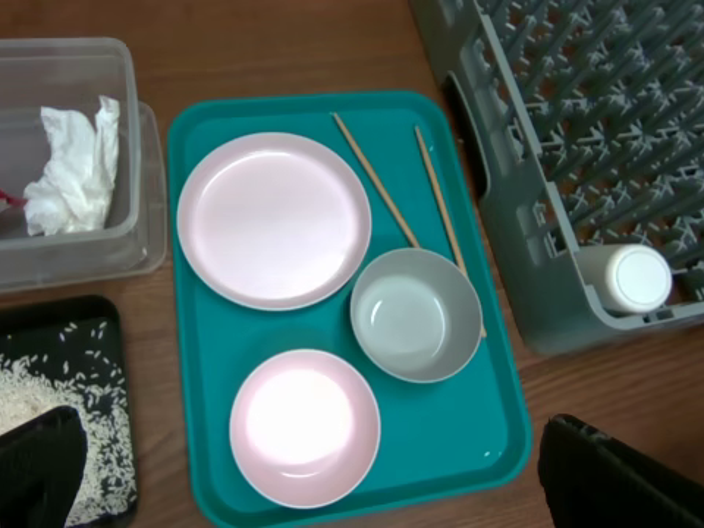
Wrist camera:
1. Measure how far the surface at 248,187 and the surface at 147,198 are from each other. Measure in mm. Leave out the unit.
99
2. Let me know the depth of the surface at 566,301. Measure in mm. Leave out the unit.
423
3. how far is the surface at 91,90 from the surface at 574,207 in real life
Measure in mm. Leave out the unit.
502
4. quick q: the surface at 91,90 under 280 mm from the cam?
no
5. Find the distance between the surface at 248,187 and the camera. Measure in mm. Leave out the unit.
475
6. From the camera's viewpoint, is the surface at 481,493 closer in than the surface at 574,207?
yes
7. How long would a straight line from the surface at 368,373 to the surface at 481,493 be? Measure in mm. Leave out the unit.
145
